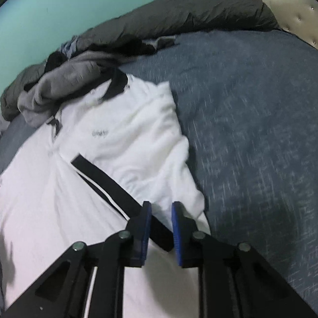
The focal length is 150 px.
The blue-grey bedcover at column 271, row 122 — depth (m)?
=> About 0.161 m.
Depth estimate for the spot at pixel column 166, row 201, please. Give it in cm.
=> It's roughly 13.7 cm from the lens.
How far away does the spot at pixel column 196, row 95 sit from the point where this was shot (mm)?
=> Close to 226 mm.
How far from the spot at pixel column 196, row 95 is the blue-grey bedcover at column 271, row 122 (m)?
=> I'd say 0.125 m.
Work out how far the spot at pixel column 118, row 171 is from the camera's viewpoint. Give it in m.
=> 0.172 m.
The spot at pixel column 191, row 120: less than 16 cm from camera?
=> No.
